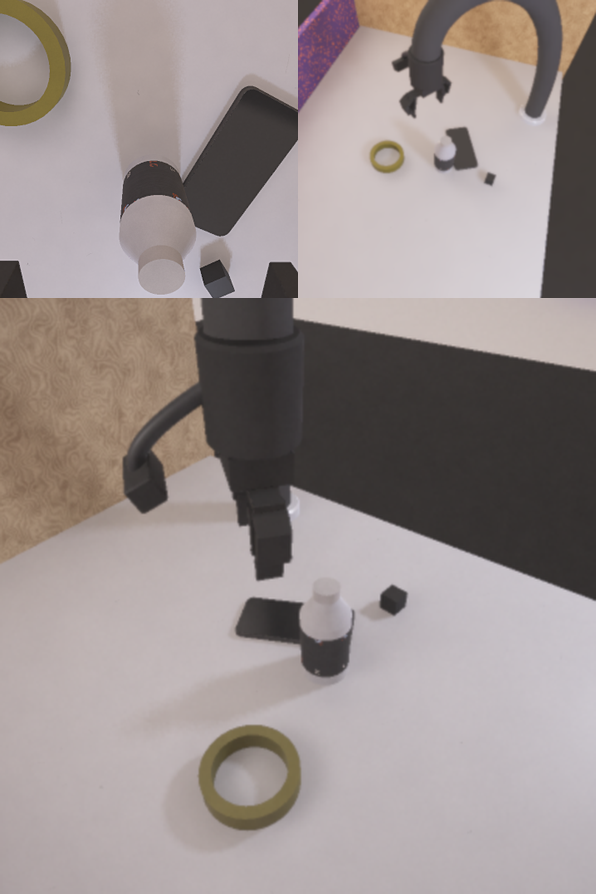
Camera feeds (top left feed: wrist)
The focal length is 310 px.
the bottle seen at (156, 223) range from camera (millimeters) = 212
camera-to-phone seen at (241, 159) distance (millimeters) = 301
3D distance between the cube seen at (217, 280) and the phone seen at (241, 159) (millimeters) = 139
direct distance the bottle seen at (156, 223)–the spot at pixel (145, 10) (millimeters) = 170
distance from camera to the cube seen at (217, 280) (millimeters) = 335
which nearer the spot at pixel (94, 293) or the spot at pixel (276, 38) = spot at pixel (276, 38)
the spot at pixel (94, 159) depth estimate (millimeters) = 303
